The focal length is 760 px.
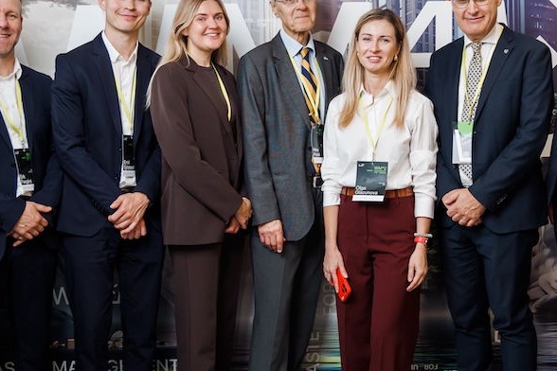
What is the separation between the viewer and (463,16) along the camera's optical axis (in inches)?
127

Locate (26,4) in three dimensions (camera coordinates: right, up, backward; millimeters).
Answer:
(-1231, 888, -3794)

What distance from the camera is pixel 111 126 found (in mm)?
3319

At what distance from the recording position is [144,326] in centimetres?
342

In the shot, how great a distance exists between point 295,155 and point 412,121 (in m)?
0.53

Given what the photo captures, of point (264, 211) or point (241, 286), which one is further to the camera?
point (241, 286)

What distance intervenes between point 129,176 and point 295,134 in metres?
0.75

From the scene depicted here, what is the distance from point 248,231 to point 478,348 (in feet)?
3.91

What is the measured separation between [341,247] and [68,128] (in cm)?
126

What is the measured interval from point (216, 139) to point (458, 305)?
1326mm

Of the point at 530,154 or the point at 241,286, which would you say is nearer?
the point at 530,154

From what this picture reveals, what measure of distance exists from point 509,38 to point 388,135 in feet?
2.29

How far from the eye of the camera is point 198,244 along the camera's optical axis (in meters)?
3.18

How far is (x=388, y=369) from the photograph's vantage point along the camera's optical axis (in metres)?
3.08

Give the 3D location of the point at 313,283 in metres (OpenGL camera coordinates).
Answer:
(0.16, -0.45, -3.50)

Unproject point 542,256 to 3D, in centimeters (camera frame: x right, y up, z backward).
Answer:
(140, -38, -397)

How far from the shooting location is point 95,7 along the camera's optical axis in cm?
380

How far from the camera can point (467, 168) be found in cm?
326

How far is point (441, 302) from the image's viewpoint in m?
3.95

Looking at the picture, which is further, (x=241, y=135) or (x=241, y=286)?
(x=241, y=286)

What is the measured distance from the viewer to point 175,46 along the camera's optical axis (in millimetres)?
3205
